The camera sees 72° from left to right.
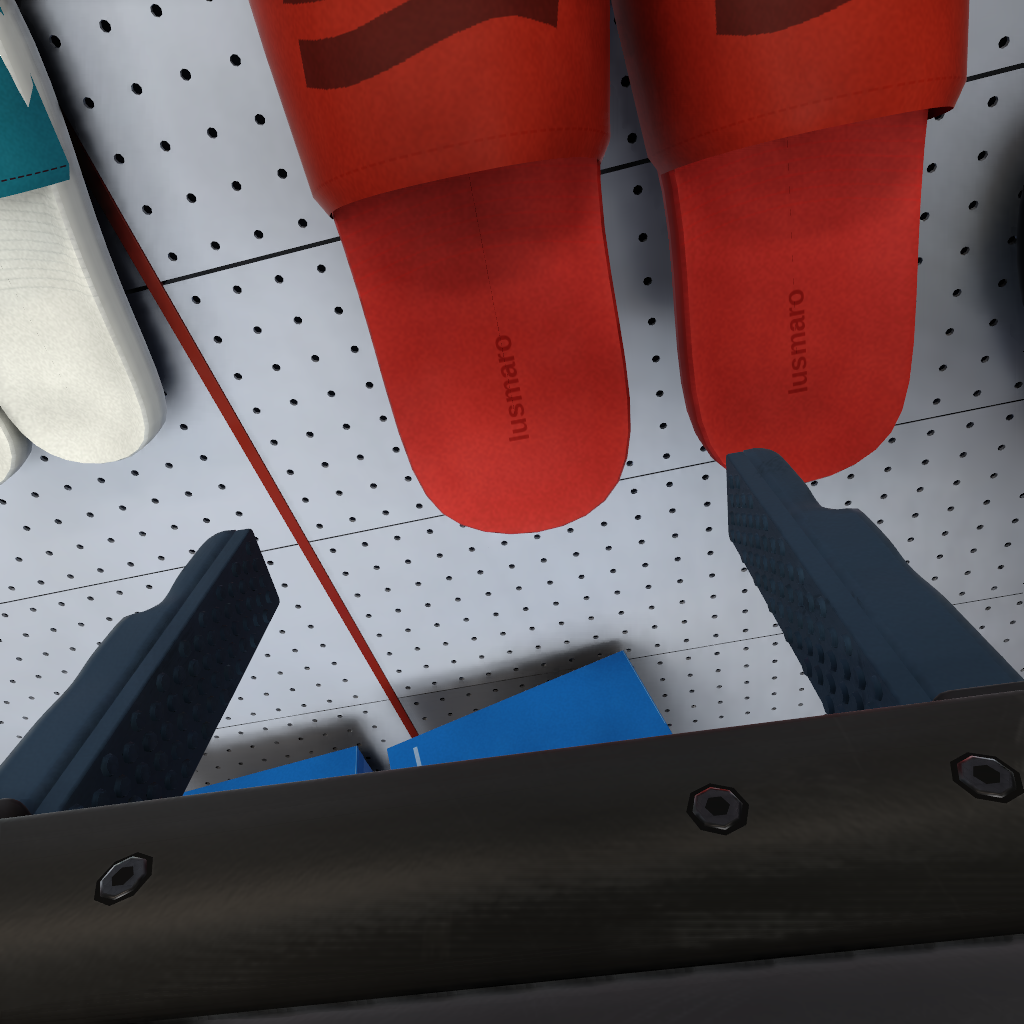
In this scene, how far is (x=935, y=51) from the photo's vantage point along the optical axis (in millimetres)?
190

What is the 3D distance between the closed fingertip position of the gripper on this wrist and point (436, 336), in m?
0.11

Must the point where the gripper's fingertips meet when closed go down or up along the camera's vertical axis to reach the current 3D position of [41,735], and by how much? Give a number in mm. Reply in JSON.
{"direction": "down", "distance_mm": 28}

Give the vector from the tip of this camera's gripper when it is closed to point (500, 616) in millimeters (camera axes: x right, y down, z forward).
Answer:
(-5, 81, 423)

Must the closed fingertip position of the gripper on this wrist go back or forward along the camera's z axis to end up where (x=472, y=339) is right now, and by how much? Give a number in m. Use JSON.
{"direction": "forward", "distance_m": 0.090}

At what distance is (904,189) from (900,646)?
0.22 m

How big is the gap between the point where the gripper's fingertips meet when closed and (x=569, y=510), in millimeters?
110

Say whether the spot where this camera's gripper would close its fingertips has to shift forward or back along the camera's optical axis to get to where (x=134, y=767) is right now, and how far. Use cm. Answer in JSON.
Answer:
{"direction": "back", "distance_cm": 5.0}

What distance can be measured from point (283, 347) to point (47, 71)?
0.528 ft

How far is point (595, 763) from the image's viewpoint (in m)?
0.06

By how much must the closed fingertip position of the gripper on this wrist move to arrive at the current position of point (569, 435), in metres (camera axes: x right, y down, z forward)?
(0.025, -0.032, 0.101)

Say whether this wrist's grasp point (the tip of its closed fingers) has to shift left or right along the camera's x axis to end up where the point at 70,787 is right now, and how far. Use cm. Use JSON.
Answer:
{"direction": "left", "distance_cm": 5.2}

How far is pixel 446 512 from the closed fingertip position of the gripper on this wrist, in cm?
10.9

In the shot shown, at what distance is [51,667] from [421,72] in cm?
61.2

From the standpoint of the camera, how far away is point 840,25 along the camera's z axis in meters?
0.18

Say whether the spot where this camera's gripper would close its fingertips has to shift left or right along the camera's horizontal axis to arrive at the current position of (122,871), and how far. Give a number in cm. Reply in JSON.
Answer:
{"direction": "left", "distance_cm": 2.9}

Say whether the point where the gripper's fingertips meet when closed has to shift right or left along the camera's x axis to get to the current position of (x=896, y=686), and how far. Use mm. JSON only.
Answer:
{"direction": "right", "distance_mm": 49}

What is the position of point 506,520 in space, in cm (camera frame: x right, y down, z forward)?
(-0.2, 0.3, 26.2)

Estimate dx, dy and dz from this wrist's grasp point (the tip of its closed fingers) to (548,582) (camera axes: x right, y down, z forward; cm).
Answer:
(3.6, 5.6, 45.1)

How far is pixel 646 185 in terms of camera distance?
0.36m
